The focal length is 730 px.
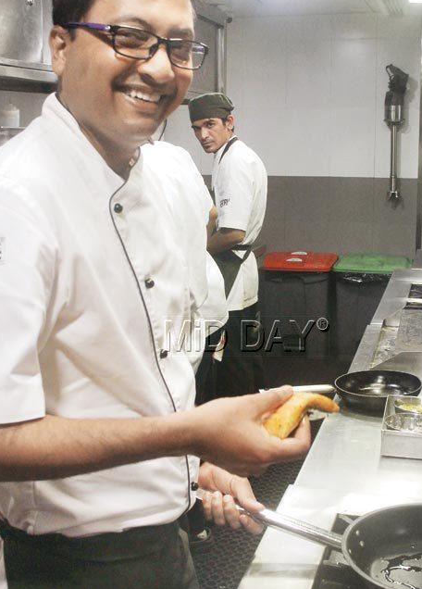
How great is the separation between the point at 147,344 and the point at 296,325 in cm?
479

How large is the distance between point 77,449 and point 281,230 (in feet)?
18.6

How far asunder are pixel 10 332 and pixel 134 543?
537mm

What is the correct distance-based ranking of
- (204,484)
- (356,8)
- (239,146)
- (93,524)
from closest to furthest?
(93,524) < (204,484) < (239,146) < (356,8)

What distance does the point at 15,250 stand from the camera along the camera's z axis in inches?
42.0

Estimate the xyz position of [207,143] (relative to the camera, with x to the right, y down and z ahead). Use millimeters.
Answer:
(-18, -970, 4766)

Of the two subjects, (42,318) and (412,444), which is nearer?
(42,318)

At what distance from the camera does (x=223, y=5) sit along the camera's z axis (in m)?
5.93

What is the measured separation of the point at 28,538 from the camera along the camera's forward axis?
133 cm

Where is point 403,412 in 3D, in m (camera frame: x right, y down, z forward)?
(0.51, 0.32, 1.92)

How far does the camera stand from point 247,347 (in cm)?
505

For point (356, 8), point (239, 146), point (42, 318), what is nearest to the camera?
point (42, 318)

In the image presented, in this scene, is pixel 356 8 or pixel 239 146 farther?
pixel 356 8

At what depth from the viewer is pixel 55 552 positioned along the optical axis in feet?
4.32

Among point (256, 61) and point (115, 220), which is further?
point (256, 61)

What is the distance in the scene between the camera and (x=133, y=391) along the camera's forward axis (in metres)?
1.31

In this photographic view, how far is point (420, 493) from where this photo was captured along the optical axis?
5.06 feet

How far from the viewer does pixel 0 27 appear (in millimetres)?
3331

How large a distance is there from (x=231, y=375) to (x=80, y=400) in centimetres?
367

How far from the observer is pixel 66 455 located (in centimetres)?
104

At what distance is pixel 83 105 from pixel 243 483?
0.79 metres

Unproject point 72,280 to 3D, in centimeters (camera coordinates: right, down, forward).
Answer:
(-22, -2, 119)

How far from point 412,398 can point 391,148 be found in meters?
4.51
